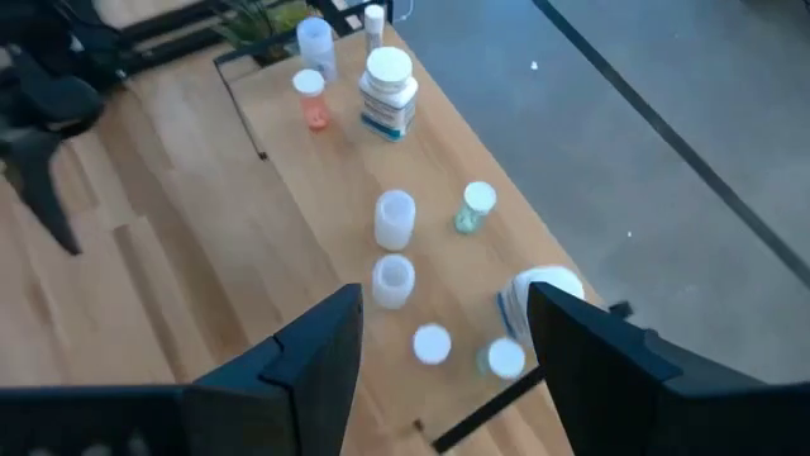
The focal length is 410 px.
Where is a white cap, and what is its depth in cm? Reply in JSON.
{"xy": [432, 337], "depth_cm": 29.2}
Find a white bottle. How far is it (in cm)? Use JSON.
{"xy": [389, 86], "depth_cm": 35.1}
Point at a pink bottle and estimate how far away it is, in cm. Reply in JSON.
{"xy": [308, 80], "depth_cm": 36.3}
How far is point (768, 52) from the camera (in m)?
1.931
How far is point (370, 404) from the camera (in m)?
0.465
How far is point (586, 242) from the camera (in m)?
1.494
